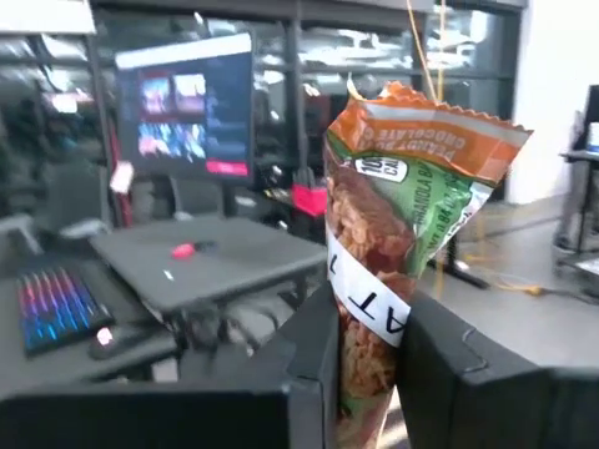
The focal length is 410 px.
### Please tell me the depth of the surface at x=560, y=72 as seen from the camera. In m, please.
4.345 metres from the camera.

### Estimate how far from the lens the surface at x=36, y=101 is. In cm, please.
It's roughly 293.3 centimetres from the lens.

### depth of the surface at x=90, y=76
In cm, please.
Approximately 304.7 centimetres.

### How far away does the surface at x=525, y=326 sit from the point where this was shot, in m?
About 2.443 metres.

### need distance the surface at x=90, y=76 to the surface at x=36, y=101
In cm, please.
approx 39.8 centimetres

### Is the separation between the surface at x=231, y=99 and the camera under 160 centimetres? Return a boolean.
True

